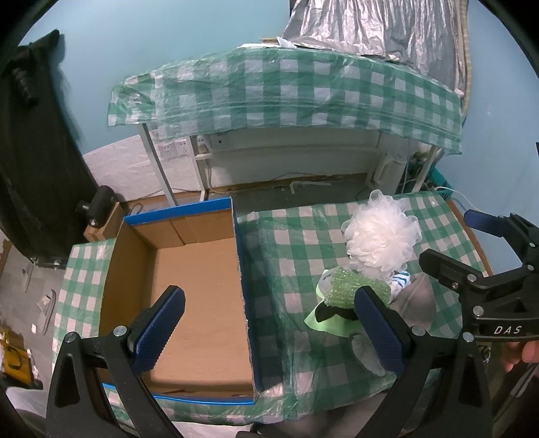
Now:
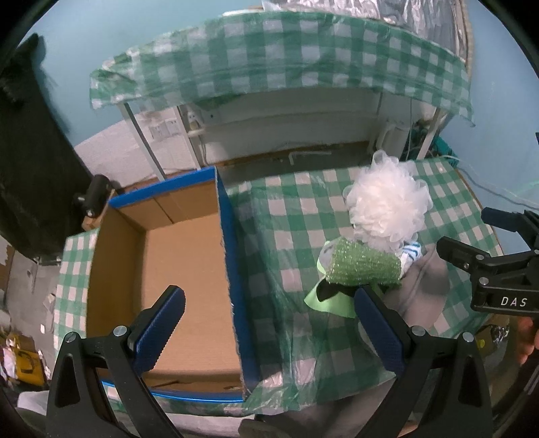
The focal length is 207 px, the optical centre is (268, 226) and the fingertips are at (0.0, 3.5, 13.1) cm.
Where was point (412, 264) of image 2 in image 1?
[401, 291]
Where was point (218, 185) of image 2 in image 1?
[233, 214]
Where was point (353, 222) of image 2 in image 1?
[349, 253]
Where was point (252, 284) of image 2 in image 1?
[258, 306]
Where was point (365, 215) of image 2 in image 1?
[360, 247]
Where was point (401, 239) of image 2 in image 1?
[392, 269]
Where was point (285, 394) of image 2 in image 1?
[285, 403]
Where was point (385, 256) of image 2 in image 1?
[377, 284]
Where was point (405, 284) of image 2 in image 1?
[393, 307]
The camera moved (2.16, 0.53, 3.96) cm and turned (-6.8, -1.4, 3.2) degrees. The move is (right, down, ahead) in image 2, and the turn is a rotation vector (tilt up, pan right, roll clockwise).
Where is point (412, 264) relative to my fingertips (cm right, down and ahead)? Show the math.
Match in image 1: (401, 291)
Lens distortion: too large to triangulate
Estimated depth ≈ 25.9 cm
Right of the camera ≈ 22.2 cm
Down from the camera ≈ 5.8 cm
From the fingertips = (right, down, depth) - fingertips = (22.2, 5.8, 25.9) - (0.0, 3.5, 13.1) = (22.2, 2.3, 12.8) cm
Between the fingers? no
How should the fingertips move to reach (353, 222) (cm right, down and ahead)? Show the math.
Match in image 1: (349, 253)
Lens distortion: small
Without the rotation = (349, 253) rotated by (6.8, 1.4, -3.2) degrees = (355, 224)
Parallax in x = 355 - 353 = 2 px, too small to triangulate
Estimated depth ≈ 32.5 cm
Right of the camera ≈ 14.1 cm
Down from the camera ≈ -0.7 cm
From the fingertips = (right, down, depth) - fingertips = (14.1, -0.7, 32.5) - (0.0, 3.5, 13.1) = (14.1, -4.2, 19.4) cm
Between the fingers? no
